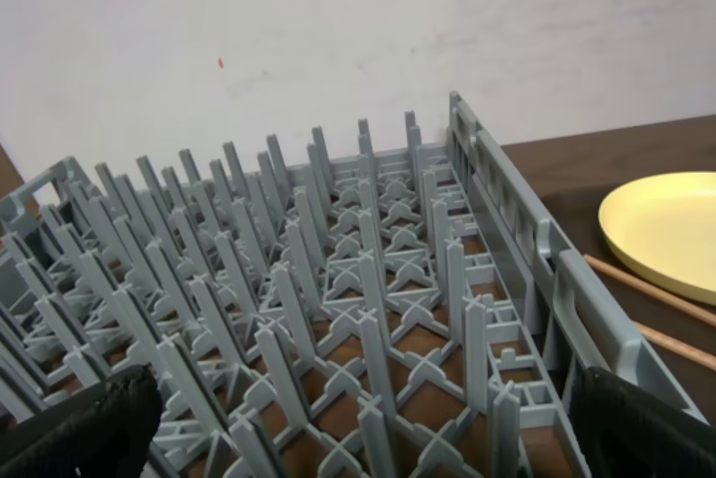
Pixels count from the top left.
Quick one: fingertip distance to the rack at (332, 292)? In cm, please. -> 27.2 cm
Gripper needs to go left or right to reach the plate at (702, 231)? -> right
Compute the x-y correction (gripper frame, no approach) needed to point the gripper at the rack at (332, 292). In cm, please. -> 2.4 cm left, 13.0 cm down
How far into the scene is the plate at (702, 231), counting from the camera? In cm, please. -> 35.8 cm
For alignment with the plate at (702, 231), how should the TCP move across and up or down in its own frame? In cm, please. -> 28.7 cm right, 7.9 cm down
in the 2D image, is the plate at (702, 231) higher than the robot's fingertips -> yes
